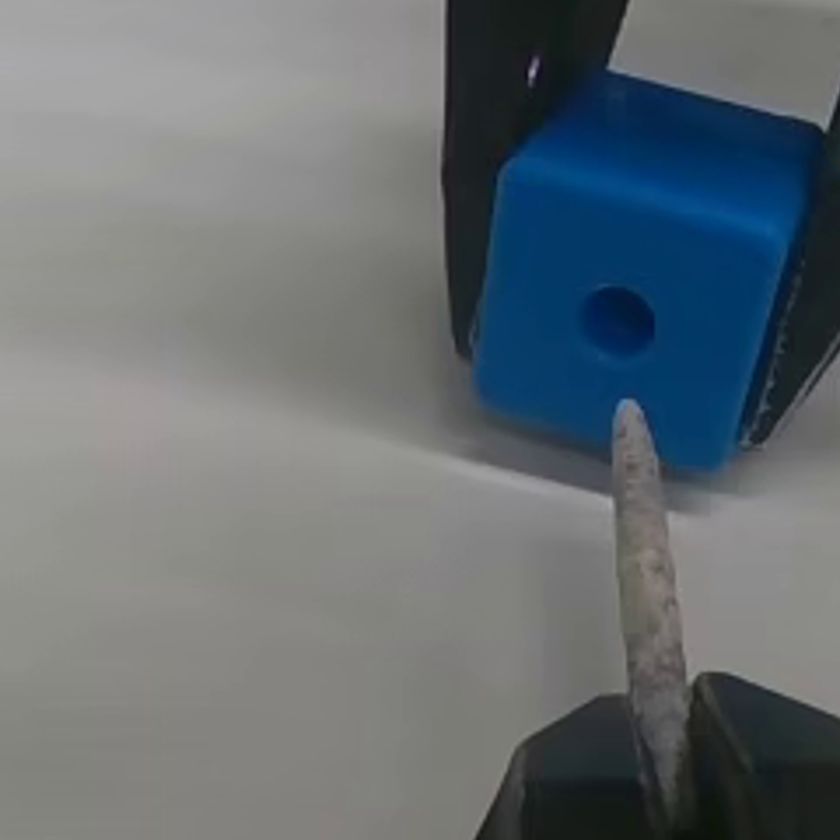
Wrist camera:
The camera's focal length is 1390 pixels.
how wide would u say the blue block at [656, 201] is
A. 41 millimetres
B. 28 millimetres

B

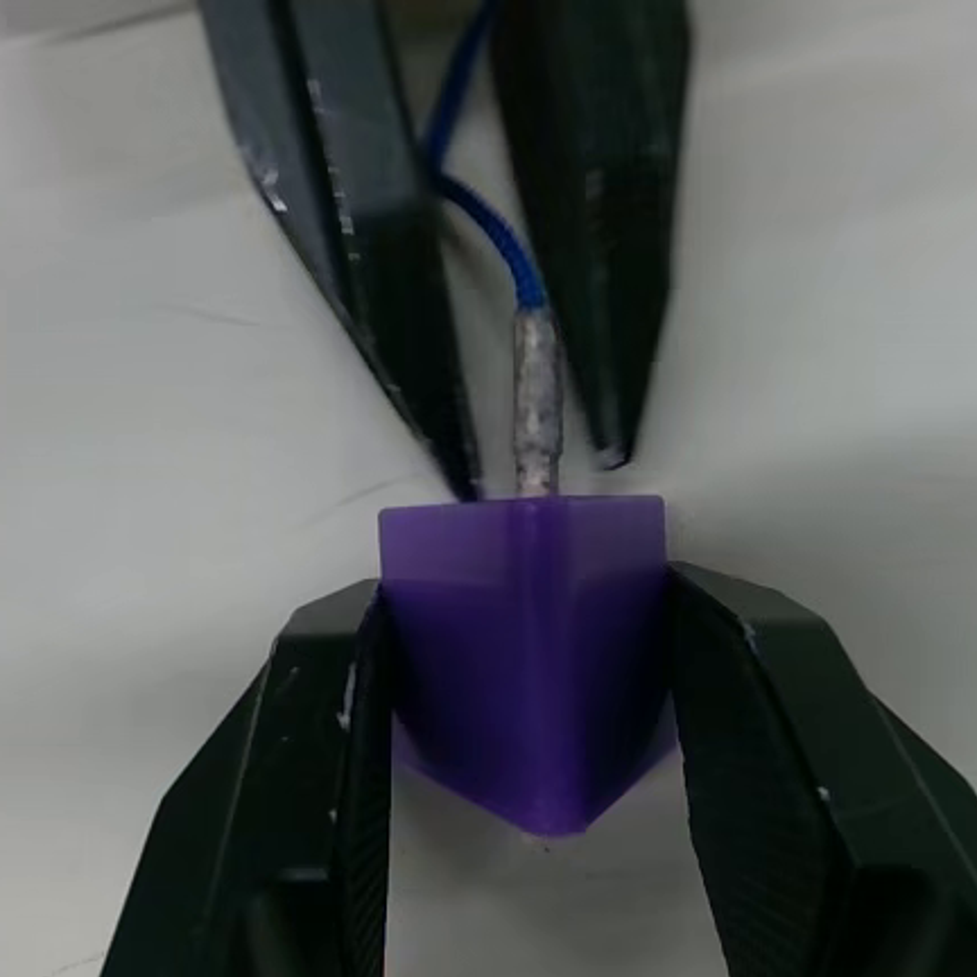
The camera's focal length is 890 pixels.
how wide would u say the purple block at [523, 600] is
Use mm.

25 millimetres.

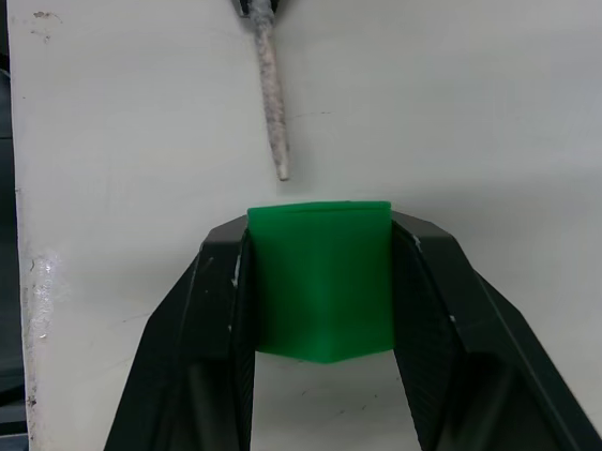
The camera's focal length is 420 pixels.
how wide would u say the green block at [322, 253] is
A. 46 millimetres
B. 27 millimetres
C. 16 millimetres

B

